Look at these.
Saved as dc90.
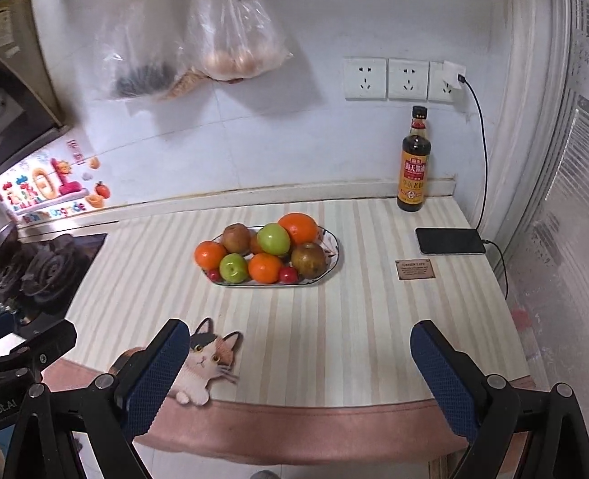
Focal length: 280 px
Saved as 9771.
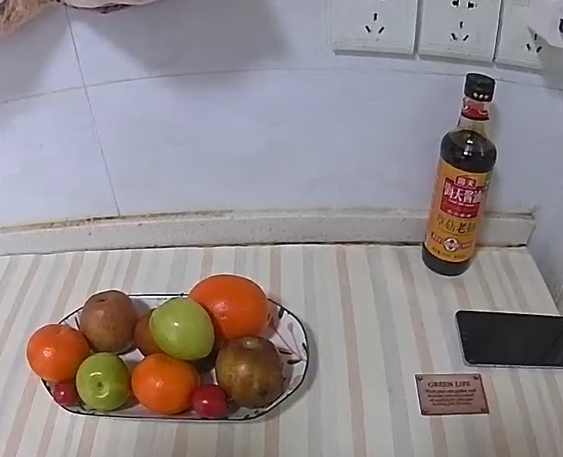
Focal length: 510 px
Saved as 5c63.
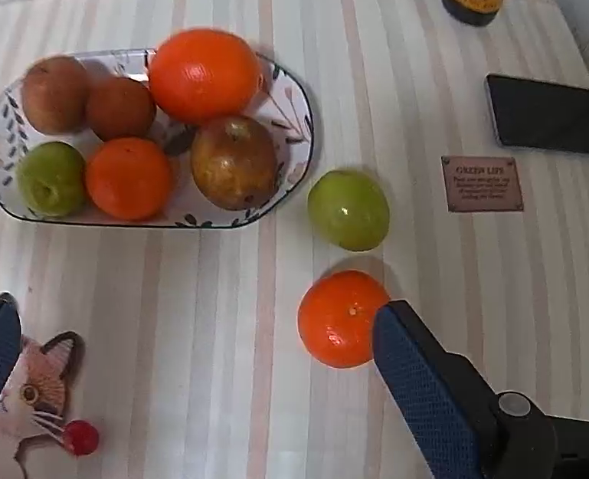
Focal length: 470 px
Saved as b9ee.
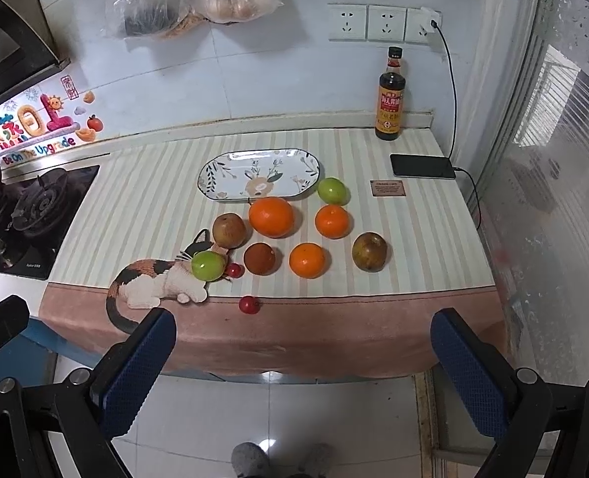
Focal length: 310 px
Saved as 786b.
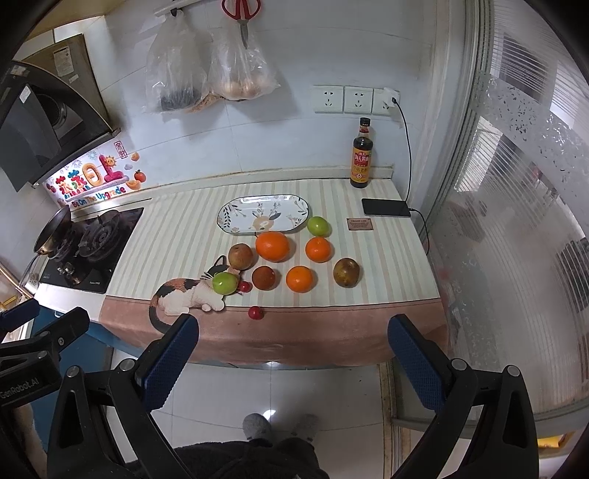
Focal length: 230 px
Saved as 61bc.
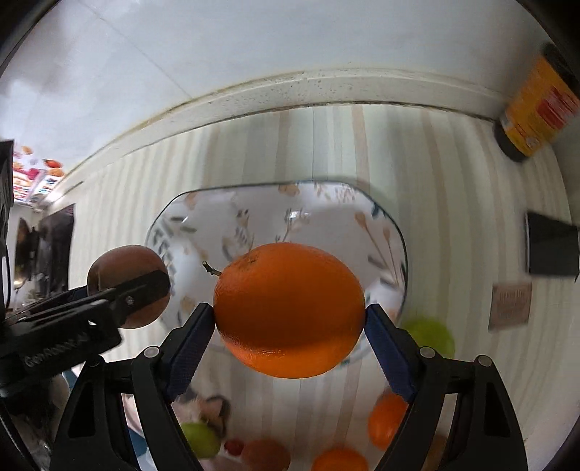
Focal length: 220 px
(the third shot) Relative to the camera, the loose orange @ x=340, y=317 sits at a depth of 30 cm.
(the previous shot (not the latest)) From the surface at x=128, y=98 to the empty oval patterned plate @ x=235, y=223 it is 60 cm.
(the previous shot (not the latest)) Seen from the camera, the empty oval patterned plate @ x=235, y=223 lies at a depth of 68 cm.
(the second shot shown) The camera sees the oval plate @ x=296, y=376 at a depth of 47 cm.
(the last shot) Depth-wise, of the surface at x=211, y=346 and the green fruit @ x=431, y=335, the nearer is the green fruit @ x=431, y=335.
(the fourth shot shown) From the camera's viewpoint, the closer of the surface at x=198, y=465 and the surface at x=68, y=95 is the surface at x=68, y=95.
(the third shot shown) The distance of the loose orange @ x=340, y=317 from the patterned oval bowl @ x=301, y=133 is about 14 cm.
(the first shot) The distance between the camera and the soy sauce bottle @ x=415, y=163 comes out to 53 cm.
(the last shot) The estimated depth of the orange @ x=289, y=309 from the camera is 9 cm.
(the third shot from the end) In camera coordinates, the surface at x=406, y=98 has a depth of 71 cm.
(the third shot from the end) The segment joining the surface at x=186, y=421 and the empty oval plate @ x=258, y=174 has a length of 106 cm.
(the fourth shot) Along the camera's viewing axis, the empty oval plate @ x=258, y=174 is 70 cm out.
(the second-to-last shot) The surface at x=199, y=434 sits 87 cm from the camera.
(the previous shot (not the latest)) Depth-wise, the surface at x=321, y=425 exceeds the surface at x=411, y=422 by 25 cm.
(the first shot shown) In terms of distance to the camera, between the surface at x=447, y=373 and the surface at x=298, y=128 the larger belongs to the surface at x=298, y=128.
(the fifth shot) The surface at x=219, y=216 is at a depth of 67 cm.
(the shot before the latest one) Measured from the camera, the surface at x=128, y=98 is 48 cm away.
